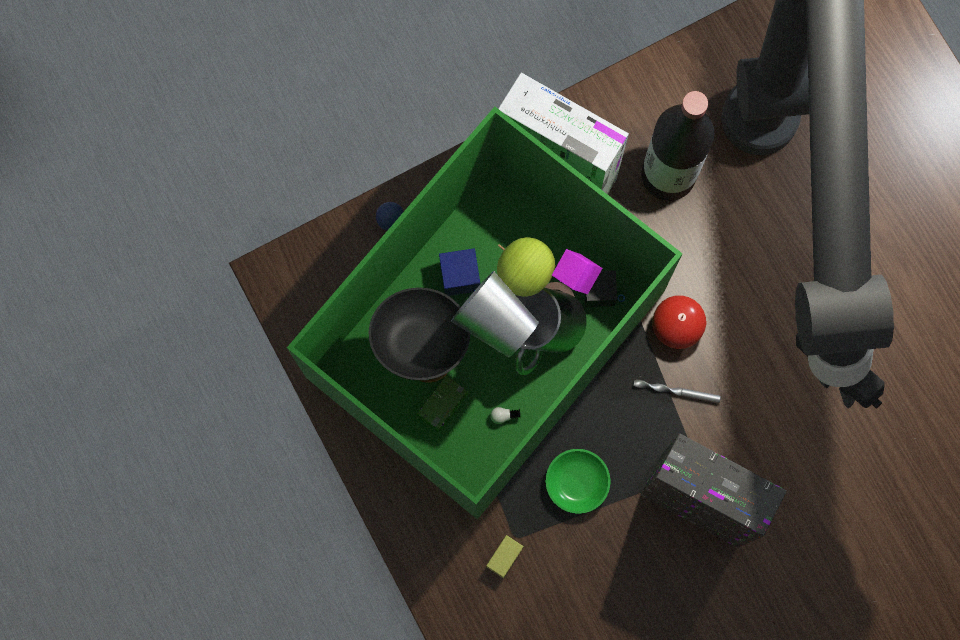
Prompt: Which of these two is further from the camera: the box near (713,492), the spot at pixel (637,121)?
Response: spot at pixel (637,121)

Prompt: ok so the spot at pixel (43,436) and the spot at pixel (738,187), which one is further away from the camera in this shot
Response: spot at pixel (43,436)

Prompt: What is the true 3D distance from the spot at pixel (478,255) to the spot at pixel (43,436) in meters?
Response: 1.05

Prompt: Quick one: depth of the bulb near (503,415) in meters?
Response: 2.21

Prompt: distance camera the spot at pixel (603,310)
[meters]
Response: 2.26

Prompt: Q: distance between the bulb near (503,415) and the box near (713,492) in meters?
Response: 0.34

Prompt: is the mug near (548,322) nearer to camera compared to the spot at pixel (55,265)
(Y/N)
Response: Y

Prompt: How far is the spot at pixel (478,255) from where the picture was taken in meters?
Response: 2.27

